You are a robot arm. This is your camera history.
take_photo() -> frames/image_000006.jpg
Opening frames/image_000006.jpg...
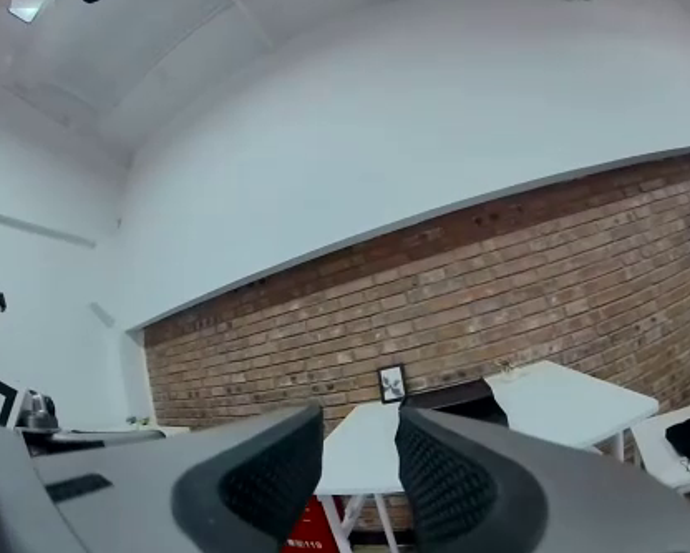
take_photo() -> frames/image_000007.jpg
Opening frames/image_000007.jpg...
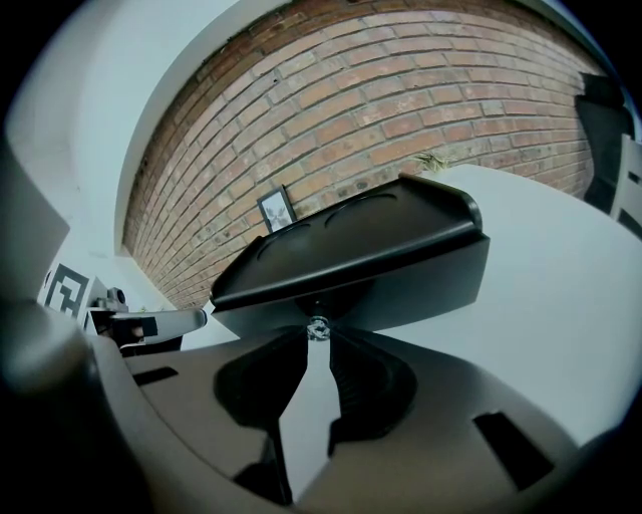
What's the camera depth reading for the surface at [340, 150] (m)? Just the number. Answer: 0.373
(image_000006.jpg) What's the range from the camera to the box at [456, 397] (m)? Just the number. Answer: 0.557
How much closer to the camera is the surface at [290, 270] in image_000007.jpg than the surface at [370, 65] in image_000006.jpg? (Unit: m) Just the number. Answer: 0.995
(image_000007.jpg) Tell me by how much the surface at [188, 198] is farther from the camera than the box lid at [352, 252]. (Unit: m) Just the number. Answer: 0.392
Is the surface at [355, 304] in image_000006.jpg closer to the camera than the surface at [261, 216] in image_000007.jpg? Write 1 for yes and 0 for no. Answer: 0
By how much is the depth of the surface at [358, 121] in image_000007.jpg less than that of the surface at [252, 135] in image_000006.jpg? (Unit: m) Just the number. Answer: 0.973
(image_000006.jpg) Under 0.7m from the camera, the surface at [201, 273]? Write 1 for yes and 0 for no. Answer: 0
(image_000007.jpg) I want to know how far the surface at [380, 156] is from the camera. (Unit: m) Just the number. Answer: 0.365
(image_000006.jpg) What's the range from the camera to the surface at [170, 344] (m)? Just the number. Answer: 1.476
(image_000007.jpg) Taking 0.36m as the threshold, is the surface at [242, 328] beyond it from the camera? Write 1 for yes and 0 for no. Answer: 0
